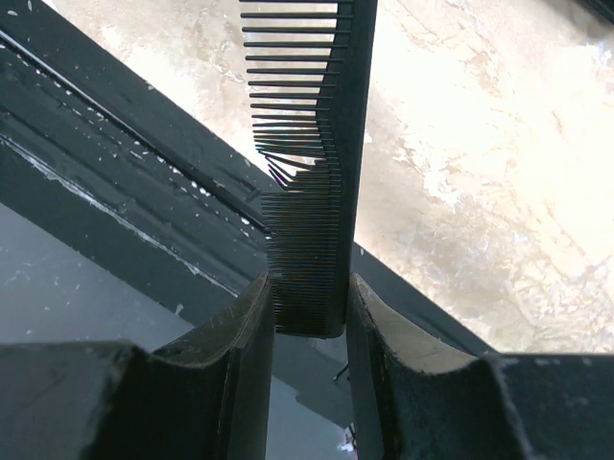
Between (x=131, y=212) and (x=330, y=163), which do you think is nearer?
(x=330, y=163)

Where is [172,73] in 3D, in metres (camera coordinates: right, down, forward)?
(-0.105, -0.120, 0.275)

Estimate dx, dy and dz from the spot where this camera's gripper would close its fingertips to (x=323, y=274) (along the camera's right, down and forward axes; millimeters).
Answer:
(5, -5, -21)

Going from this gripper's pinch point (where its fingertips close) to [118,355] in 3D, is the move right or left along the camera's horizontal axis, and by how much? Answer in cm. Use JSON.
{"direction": "left", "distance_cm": 1.6}

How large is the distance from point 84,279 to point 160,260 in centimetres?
7.1

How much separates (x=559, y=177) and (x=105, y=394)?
35.7 centimetres

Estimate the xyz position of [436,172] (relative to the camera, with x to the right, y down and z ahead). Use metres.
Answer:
(0.099, -0.051, 0.305)

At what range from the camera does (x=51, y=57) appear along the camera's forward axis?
0.27m

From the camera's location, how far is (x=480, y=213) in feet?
1.04

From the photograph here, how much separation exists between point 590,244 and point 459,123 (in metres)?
0.17

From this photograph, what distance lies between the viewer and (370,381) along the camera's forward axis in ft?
0.25

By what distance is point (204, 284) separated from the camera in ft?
1.07

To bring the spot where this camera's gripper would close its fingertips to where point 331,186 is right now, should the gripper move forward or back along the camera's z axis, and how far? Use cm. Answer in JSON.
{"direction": "back", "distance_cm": 3.5}

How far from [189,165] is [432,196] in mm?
199

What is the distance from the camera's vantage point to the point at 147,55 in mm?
271

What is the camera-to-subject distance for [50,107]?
279 mm

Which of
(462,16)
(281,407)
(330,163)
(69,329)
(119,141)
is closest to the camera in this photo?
(330,163)

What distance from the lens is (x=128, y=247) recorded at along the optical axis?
31.4cm

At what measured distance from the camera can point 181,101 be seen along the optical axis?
282 mm

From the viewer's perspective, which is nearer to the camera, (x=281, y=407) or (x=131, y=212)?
(x=131, y=212)

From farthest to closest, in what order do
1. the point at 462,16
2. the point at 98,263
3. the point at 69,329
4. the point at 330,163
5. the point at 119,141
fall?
the point at 69,329, the point at 98,263, the point at 119,141, the point at 462,16, the point at 330,163

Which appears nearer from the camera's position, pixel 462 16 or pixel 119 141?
pixel 462 16

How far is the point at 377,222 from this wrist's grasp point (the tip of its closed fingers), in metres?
0.18

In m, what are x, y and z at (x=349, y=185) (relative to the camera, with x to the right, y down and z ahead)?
(0.010, -0.015, 0.113)

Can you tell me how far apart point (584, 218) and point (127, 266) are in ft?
1.29

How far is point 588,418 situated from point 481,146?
30.1 cm

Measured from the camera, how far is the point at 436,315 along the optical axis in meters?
0.35
